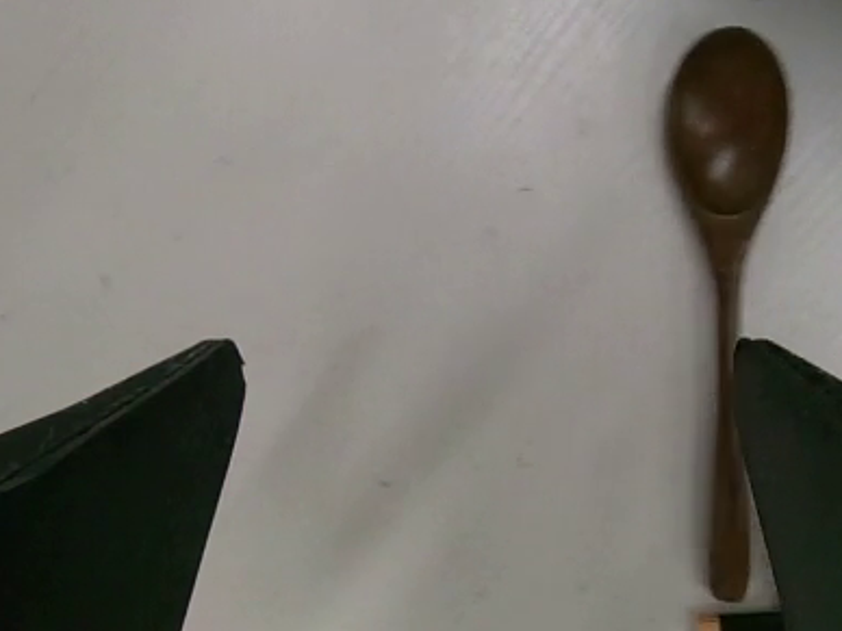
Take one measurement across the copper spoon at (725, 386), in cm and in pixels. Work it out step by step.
Actual size ≈ 16.1 cm
Opposite edges: (725, 29), (725, 599)
Size in the image = 599 - 29 = 570 px
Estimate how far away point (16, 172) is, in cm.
24.3
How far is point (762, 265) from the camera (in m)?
0.235
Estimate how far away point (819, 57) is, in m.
0.226
